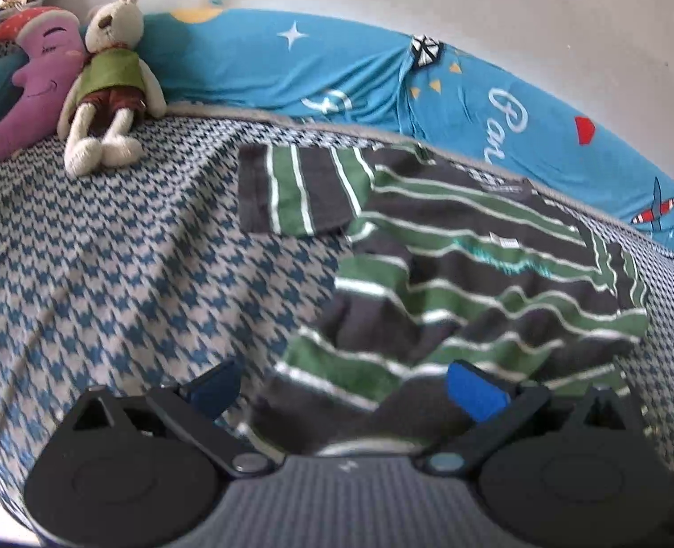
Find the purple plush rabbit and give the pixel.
can't see any purple plush rabbit

Point (468, 390) vs point (452, 109), which is nearer the lens?
point (468, 390)

How far is the houndstooth bed cover near (117, 265) located from point (520, 341)?
around 12.0 inches

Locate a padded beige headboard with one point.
no padded beige headboard in this image

Point (188, 191) vs the blue printed sheet near (363, 68): is the first one farther from the camera?
no

Need to know the nearer one: point (285, 229) or point (220, 372).
point (220, 372)

Locate the striped T-shirt and estimate the distance from the camera (inches).
(483, 265), 11.5 inches

